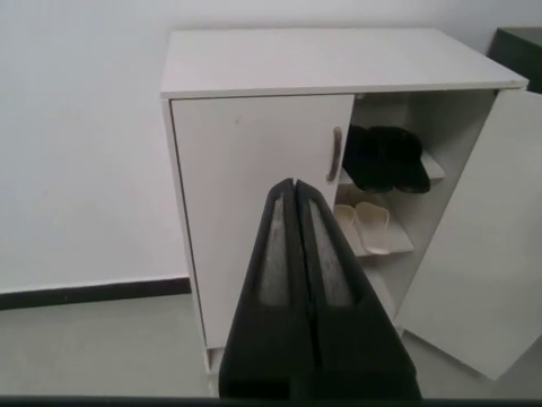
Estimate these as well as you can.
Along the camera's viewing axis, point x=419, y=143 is 77 centimeters out.
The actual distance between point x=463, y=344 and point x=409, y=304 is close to 15 centimeters.
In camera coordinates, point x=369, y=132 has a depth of 80 centimeters.
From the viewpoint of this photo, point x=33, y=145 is 80 centimeters away.
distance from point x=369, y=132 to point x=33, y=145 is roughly 73 centimeters
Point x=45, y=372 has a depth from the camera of 99 centimeters.
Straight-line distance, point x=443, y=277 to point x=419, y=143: 30 centimeters.
